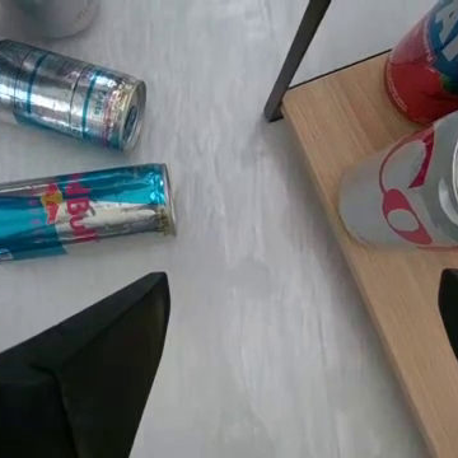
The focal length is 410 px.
(1) To centre the light wood board seen at column 346, row 121 in the frame, would a left or right pan of the camera help?
a: right
b: left
Solution: a: right
(2) If we cropped this photo down to only its left half, would the part of the light wood board seen at column 346, row 121 still be in it?
a: no
b: yes
Solution: a: no
